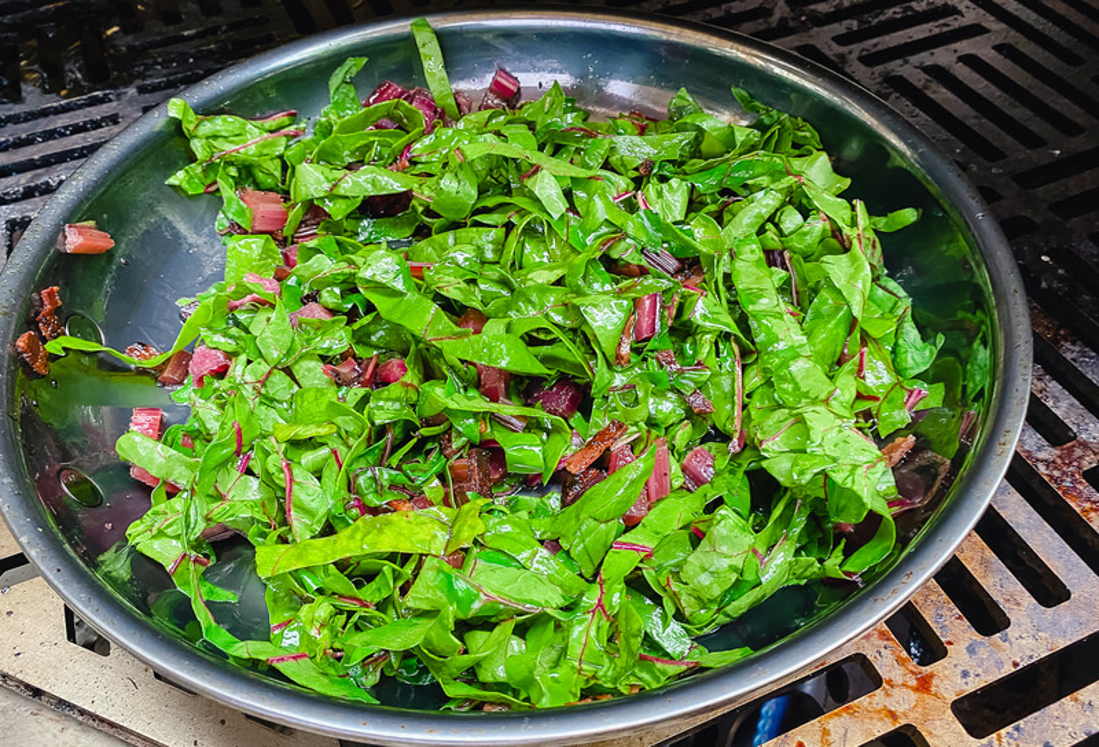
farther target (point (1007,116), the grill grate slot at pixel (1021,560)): point (1007,116)
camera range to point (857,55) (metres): 0.448
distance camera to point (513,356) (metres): 0.328
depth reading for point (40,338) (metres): 0.341
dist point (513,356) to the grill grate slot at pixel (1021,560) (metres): 0.165
